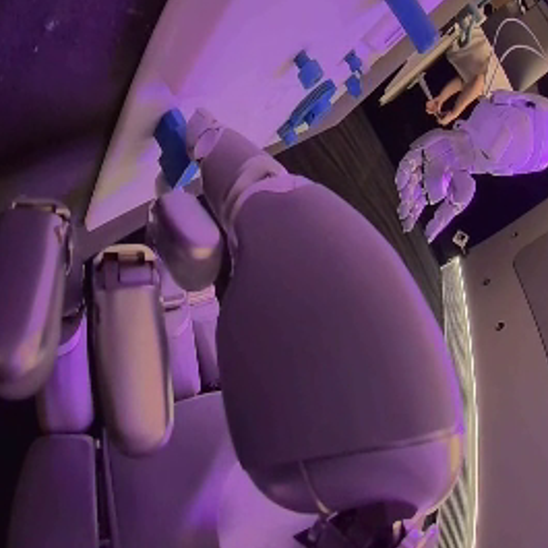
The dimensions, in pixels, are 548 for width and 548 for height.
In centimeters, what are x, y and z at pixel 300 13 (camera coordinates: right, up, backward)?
(1.3, 8.1, -9.0)

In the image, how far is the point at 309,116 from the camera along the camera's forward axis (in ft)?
0.91

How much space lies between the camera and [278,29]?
0.299 ft

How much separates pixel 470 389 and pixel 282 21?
7.391 ft

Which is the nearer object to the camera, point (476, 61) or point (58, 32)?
point (58, 32)

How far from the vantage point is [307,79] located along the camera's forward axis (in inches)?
4.95

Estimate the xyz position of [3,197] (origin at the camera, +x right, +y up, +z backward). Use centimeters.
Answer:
(-10.3, 2.0, -7.3)

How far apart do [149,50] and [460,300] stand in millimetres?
2957

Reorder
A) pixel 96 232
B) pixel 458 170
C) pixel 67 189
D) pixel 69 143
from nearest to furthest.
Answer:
pixel 69 143 < pixel 67 189 < pixel 96 232 < pixel 458 170

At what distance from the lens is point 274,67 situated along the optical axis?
12.0 cm

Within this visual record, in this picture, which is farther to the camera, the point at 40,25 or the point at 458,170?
the point at 458,170

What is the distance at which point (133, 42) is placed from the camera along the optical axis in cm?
7.1

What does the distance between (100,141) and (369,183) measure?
2.10 m

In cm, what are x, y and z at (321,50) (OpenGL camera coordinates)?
(3.1, 10.5, -14.3)

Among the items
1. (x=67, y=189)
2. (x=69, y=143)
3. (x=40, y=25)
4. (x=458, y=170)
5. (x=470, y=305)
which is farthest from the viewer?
(x=470, y=305)

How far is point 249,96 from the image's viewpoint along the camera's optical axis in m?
0.13

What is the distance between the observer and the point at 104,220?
6.63 inches

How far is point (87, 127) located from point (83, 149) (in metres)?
0.01

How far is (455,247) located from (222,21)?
3272 mm

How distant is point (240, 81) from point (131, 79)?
0.05 metres

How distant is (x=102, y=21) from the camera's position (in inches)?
2.21

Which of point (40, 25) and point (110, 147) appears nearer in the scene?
point (40, 25)

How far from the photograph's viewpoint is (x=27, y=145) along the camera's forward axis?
0.07 meters
